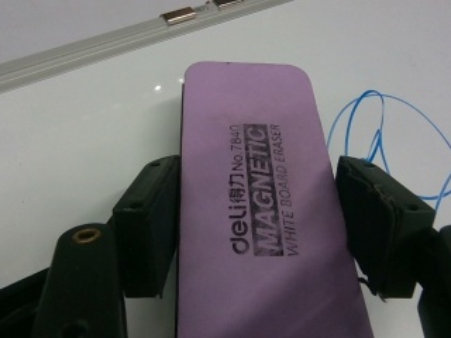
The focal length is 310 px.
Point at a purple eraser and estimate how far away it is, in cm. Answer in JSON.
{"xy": [268, 280], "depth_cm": 7.7}
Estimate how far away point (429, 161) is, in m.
0.145
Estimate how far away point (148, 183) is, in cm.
7.8
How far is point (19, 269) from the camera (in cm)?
10.6
